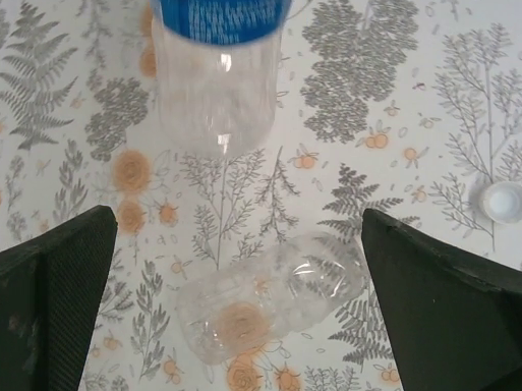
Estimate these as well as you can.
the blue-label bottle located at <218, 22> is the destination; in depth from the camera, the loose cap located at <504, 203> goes closer
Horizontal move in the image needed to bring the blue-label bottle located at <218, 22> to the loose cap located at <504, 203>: right.
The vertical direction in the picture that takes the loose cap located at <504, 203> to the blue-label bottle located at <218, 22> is up.
